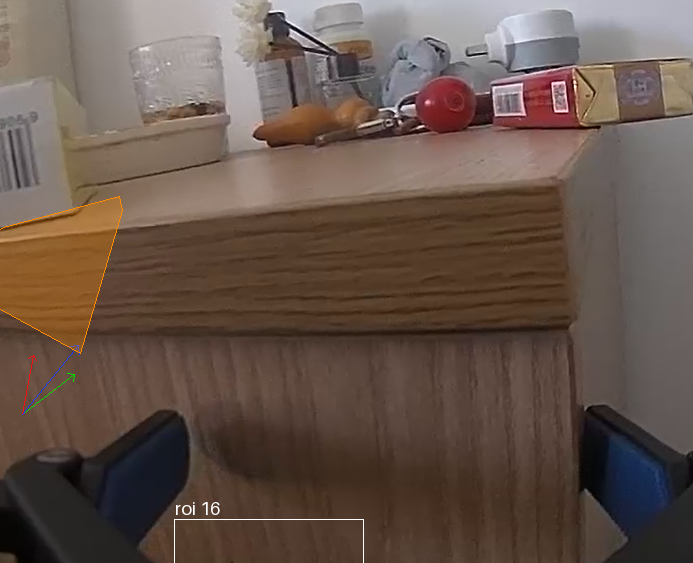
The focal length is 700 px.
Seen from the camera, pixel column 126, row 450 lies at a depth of 4 in.
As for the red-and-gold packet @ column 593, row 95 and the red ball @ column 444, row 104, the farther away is the red ball.
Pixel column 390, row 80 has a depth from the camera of 19 in.
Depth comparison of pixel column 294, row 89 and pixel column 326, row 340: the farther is pixel column 294, row 89.
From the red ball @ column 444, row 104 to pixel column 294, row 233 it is 9 in.
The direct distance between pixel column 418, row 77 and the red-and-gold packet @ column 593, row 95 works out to 11 in.
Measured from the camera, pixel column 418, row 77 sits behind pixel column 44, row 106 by 12 in.
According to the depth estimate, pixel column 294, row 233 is 5 in from the camera.
